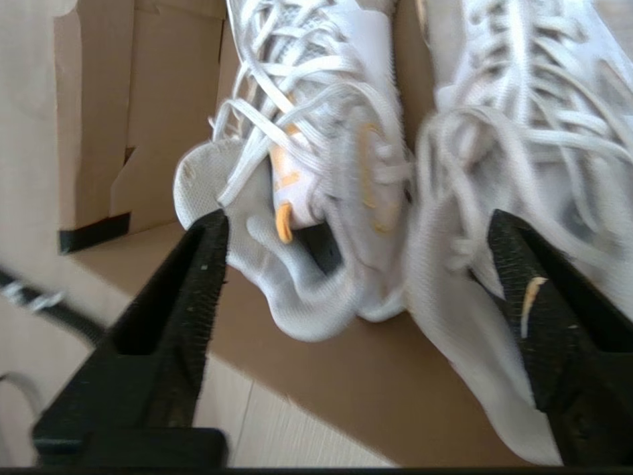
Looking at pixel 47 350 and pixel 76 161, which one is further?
pixel 47 350

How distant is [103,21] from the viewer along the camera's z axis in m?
0.23

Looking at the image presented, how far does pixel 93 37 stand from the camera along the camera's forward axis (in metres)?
0.23

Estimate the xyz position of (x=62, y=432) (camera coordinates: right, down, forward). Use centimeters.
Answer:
(-3.5, 2.7, 5.9)

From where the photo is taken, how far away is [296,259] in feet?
0.71

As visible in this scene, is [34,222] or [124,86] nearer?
[124,86]

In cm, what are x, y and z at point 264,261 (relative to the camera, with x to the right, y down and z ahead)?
(-2.5, 1.2, 21.2)

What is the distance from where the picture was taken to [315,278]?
0.699 ft

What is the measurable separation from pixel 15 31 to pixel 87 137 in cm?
28.2

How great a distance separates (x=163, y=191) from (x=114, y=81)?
0.268ft

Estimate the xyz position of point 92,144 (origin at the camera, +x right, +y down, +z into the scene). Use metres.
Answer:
(-0.132, -0.055, 0.255)

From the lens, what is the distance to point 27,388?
0.61 metres

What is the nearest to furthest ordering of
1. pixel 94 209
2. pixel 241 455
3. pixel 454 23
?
pixel 454 23, pixel 94 209, pixel 241 455

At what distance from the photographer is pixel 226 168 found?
8.19 inches

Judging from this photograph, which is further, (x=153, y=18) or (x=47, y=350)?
(x=47, y=350)

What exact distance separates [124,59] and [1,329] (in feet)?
1.74

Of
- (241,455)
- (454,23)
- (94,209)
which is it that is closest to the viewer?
(454,23)

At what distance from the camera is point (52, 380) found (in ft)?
1.84

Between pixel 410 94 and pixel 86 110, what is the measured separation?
18.0 centimetres

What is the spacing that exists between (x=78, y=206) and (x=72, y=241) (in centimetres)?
2.3

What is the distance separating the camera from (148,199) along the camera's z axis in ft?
0.99

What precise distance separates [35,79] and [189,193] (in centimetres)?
35.2

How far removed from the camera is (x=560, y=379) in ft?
0.26
